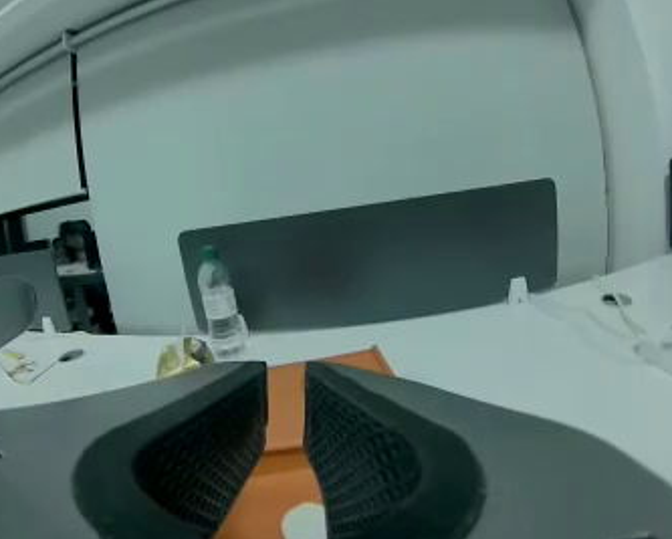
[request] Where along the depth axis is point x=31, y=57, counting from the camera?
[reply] 666 mm.
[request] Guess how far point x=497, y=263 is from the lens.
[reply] 639 mm.
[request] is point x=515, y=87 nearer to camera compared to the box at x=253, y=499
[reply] No.
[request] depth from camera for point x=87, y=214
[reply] 920 mm.
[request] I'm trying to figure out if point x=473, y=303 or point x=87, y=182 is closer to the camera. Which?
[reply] Point x=473, y=303.
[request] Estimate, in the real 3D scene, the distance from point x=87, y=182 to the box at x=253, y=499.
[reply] 1127 mm.
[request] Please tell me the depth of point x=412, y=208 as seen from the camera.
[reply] 601 mm.
